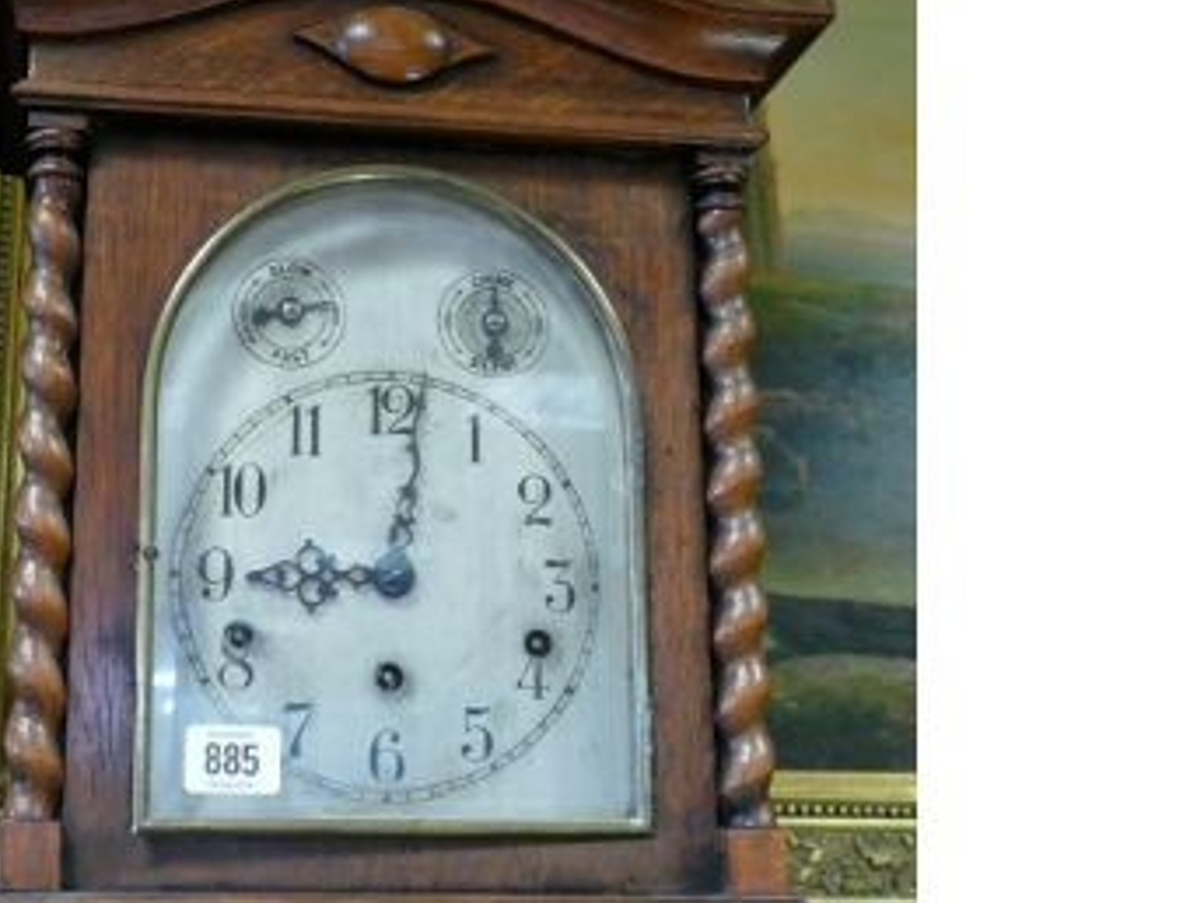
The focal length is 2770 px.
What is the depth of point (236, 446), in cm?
99.8
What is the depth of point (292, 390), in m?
1.009
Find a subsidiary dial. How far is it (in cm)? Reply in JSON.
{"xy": [288, 313], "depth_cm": 101.8}
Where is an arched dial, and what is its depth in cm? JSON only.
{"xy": [390, 526], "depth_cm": 99.8}
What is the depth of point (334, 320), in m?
1.020
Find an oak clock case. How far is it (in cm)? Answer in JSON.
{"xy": [379, 523], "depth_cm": 99.8}
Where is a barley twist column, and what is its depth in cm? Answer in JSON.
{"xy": [43, 488], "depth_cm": 97.3}
